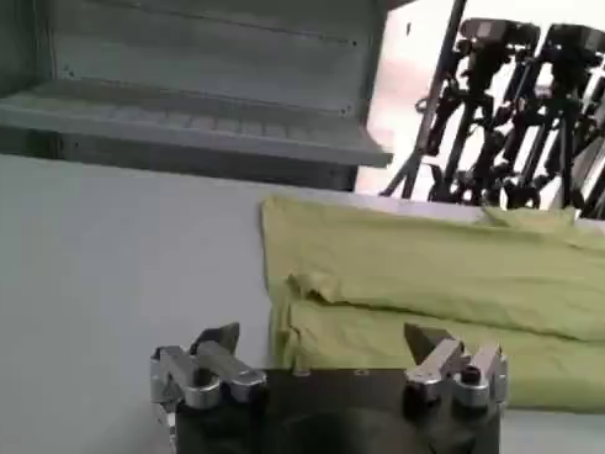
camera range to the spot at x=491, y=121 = 1.01 metres
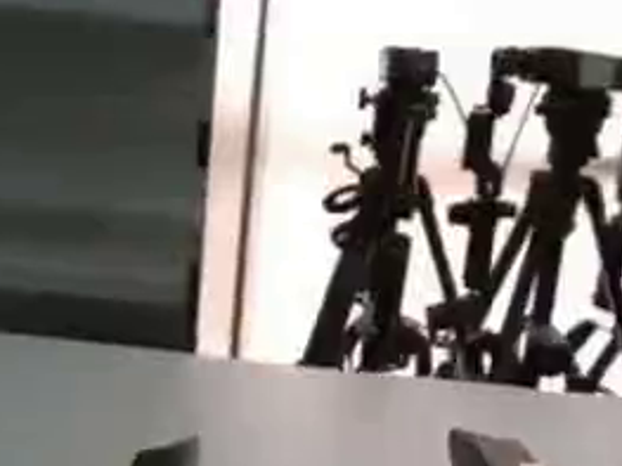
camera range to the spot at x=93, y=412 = 0.49 metres
